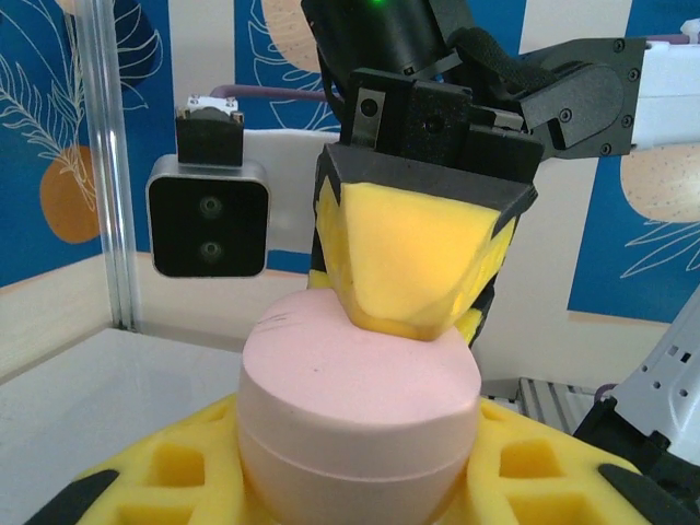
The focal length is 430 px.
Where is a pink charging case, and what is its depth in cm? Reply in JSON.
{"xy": [356, 399], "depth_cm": 5.8}
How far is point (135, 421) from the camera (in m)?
0.538
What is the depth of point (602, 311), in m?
0.630
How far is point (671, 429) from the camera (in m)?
0.310
